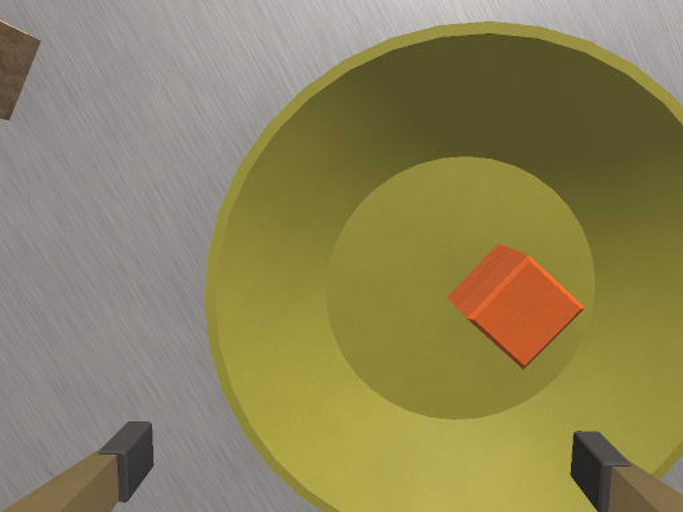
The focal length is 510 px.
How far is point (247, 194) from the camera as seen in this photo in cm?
13.9

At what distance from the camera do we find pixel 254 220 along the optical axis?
14.3 centimetres

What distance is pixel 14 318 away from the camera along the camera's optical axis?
0.548 ft

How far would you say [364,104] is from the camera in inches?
5.53

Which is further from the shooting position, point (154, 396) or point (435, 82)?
point (154, 396)

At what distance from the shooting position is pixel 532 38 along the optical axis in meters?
0.132

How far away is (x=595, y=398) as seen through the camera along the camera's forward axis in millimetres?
159

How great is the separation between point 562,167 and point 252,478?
143 mm

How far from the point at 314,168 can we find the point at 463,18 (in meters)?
0.065

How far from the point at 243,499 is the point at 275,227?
0.321ft

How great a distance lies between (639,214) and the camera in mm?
149

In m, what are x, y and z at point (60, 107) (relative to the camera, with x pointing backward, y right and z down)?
(-0.158, -0.087, -0.046)

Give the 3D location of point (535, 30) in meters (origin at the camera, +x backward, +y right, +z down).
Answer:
(-0.132, 0.050, -0.059)

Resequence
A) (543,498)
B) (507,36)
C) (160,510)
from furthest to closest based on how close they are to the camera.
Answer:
(160,510), (543,498), (507,36)

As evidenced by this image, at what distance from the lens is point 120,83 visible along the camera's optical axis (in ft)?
0.514

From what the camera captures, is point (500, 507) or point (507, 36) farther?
point (500, 507)

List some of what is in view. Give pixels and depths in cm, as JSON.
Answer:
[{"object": "block", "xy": [515, 303], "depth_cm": 13.2}, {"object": "plate", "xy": [407, 227], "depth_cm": 15.8}]

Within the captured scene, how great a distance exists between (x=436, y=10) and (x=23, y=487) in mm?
209
